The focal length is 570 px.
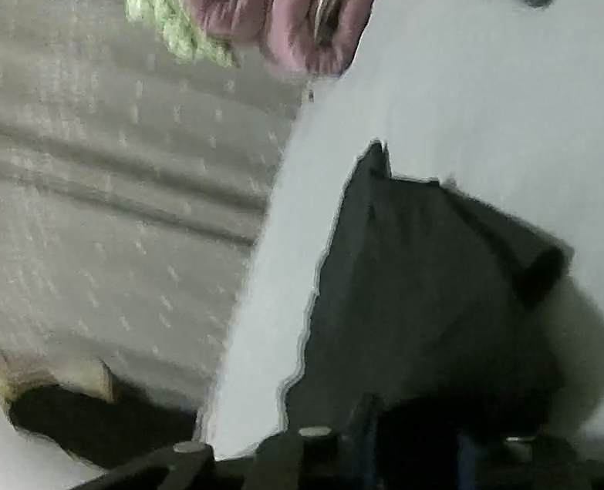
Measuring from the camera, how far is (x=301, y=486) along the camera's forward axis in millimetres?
81

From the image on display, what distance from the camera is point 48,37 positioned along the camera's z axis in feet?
6.867

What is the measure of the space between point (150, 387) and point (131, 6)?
1.899 metres

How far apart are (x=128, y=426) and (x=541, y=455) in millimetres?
2567

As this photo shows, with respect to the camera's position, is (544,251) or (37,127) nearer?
(544,251)

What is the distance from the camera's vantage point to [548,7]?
185mm

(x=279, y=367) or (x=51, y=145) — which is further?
(x=51, y=145)

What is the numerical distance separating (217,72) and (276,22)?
152.4 centimetres

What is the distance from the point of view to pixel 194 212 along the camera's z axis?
2.326m

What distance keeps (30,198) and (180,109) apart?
29.88 inches

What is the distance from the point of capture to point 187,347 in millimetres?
2490

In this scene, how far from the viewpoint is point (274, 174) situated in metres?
2.306

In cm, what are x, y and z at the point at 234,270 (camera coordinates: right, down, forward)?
(-28.4, 10.6, 240.4)

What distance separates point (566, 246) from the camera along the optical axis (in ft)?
0.453

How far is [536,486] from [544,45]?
0.160 meters

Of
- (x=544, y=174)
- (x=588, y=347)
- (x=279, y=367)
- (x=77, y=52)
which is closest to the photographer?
(x=588, y=347)

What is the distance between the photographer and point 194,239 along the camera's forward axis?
7.734 feet

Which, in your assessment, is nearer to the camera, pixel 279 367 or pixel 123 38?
pixel 279 367

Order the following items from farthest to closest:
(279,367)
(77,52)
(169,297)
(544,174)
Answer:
(169,297)
(77,52)
(279,367)
(544,174)

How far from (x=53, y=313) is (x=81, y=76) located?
40.34 inches

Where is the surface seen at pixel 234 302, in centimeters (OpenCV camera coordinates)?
(-29.0, 24.1, 244.3)

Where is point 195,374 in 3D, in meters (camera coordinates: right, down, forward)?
(-0.494, 0.572, 2.530)

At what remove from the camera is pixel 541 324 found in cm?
12.7
